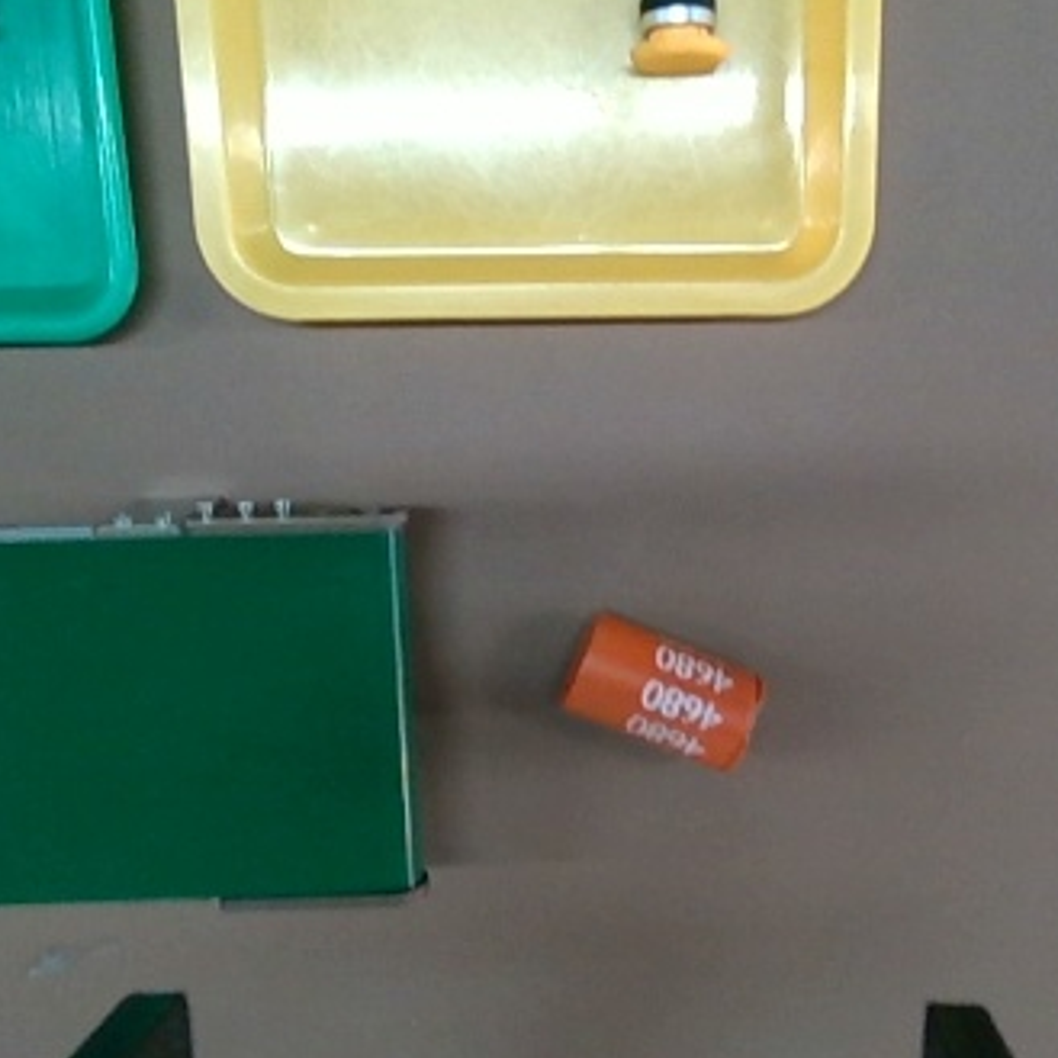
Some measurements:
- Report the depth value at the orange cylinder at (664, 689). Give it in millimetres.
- Looks like 521 millimetres.
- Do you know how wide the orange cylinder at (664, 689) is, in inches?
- Just about 1.8 inches.
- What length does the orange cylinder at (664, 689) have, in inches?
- I make the orange cylinder at (664, 689) about 3.2 inches.
